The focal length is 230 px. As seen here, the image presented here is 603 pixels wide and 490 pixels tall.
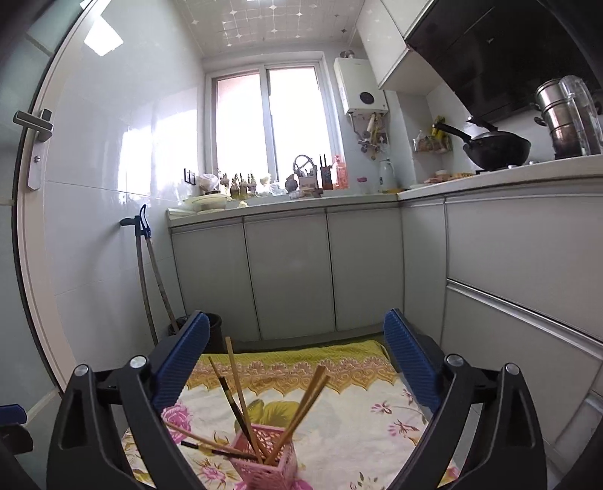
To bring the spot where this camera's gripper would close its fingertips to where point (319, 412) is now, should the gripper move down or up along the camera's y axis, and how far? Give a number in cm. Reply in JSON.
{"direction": "down", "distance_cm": 29.1}

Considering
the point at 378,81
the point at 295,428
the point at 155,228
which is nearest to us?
the point at 295,428

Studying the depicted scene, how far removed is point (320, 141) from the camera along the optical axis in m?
1.73

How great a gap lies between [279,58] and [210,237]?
174.4 centimetres

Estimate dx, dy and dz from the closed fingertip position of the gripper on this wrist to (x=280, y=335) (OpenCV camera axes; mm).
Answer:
(-88, 421, 1044)

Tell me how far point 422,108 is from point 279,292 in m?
1.61

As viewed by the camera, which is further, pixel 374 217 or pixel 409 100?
pixel 409 100

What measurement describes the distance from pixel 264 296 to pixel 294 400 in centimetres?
73.9

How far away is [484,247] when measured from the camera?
0.56 meters

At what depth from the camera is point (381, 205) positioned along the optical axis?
1122mm

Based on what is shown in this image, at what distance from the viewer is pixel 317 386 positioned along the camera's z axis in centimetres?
24.2

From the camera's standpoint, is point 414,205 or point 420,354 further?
point 414,205

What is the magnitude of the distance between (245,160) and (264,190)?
1.077ft

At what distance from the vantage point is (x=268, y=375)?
51.2cm

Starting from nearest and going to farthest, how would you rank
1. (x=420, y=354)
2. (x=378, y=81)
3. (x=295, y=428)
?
(x=420, y=354)
(x=295, y=428)
(x=378, y=81)

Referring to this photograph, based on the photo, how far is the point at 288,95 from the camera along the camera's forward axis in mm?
1693

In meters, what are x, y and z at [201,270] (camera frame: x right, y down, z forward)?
(-0.485, 0.105, 1.109)

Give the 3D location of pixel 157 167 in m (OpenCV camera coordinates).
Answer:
(-0.702, -0.410, 0.964)

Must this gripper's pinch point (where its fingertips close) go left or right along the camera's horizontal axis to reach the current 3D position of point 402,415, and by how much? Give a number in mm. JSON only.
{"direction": "right", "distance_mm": 199}

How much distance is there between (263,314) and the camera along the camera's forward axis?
1.15 metres

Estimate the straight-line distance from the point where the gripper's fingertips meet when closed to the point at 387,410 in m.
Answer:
0.40

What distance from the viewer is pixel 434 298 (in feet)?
2.88

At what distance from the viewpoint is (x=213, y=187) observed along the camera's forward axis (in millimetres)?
1603

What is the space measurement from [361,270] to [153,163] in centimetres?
118.1

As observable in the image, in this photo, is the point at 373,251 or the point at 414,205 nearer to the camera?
the point at 414,205

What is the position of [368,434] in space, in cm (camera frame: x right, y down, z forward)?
(12.5, 32.7, 30.1)

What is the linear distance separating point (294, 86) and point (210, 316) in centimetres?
191.5
